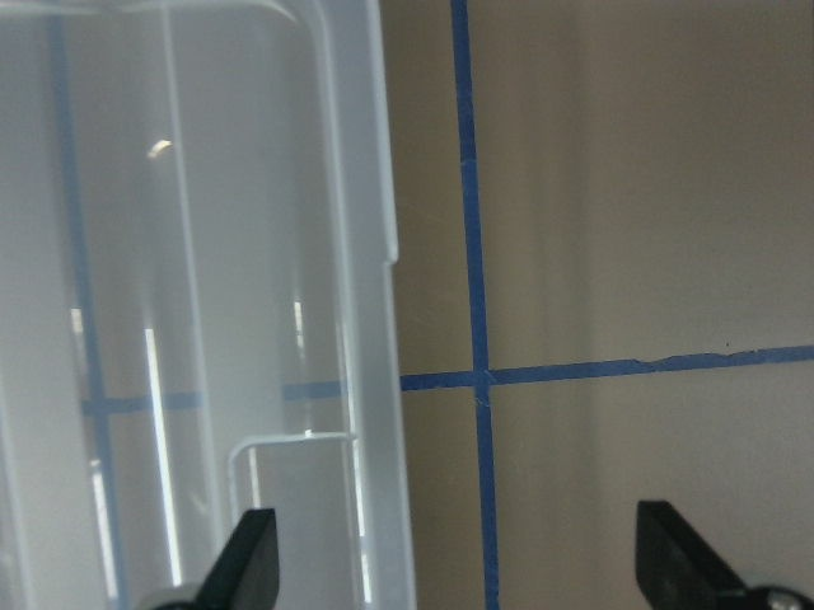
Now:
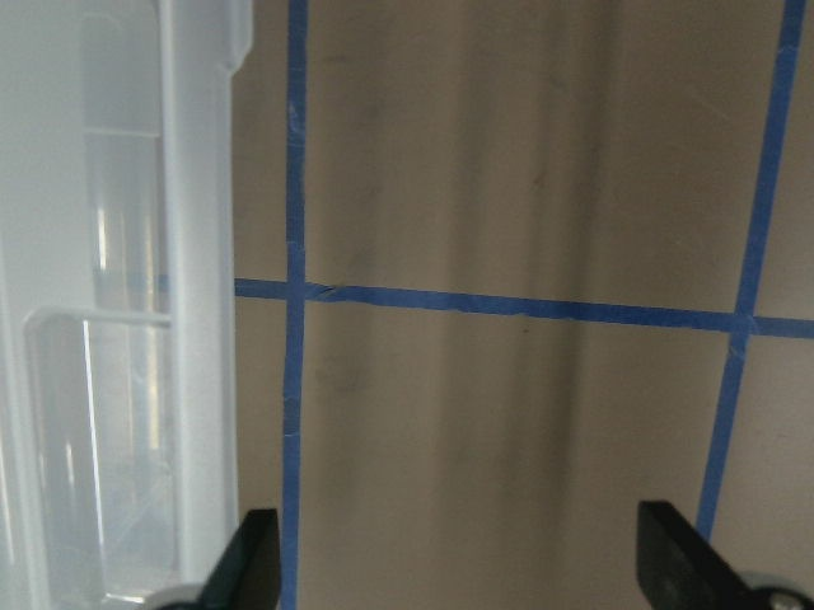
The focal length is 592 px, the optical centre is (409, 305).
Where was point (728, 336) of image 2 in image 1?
[473, 389]
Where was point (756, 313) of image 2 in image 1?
[490, 367]
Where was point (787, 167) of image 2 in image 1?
[489, 250]
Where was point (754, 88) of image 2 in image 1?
[451, 194]
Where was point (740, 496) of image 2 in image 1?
[513, 522]
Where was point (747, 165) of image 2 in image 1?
[458, 253]
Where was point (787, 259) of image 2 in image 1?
[505, 322]
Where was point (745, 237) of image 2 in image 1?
[469, 308]
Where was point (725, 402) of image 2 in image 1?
[483, 444]
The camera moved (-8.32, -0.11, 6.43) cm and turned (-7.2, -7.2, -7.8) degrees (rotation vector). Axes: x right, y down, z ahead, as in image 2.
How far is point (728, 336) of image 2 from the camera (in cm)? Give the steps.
In image 1: (473, 389)
Lens distortion: small
Corrected for the turn = (473, 389) rotated by (7.2, 7.2, 7.8) degrees = (541, 328)
Disparity in x = 541 - 728 = -187 px
Pixels from centre = 541 - 409 = 132 px
Depth = (focal length · move right - pixels from centre · move ahead) / disparity = (592 · (-8.32) - 132 · 6.43) / (-187) = (-4925.44 - 848.76) / (-187) = -5774.2 / (-187) = 30.9 cm
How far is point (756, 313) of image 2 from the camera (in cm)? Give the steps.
In image 1: (490, 367)
Lens distortion: small
Corrected for the turn = (490, 367) rotated by (7.2, 7.2, 7.8) degrees = (562, 309)
Disparity in x = 562 - 756 = -194 px
Pixels from centre = 562 - 409 = 153 px
Depth = (focal length · move right - pixels from centre · move ahead) / disparity = (592 · (-8.32) - 153 · 6.43) / (-194) = (-4925.44 - 983.79) / (-194) = -5909.23 / (-194) = 30.5 cm
